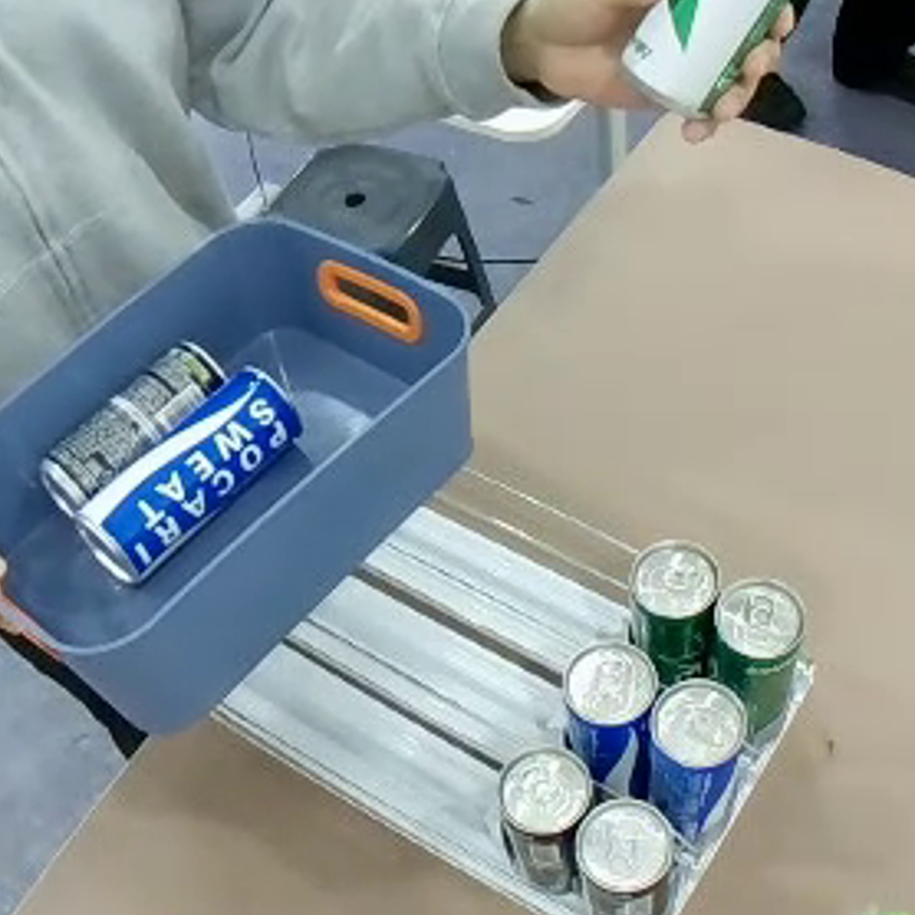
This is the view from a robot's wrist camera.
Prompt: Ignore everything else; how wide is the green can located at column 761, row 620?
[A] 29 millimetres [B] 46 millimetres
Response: B

